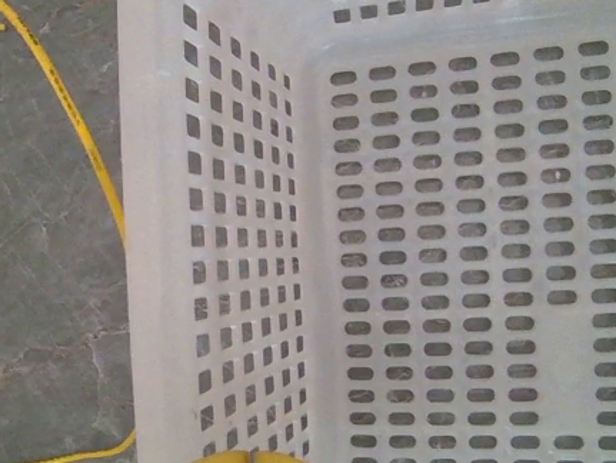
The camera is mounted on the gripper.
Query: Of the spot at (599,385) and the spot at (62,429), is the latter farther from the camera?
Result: yep
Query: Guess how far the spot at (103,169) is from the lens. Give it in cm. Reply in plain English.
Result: Looks like 25.7 cm.
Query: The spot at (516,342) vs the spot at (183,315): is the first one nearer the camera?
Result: nope
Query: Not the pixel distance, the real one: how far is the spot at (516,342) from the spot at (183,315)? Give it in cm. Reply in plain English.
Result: About 14.0 cm apart.
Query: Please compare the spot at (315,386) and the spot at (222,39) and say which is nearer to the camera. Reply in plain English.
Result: The spot at (222,39).
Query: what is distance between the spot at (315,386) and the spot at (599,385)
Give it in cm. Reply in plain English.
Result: Around 11.0 cm.
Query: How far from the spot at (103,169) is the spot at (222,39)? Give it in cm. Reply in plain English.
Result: 10.7 cm
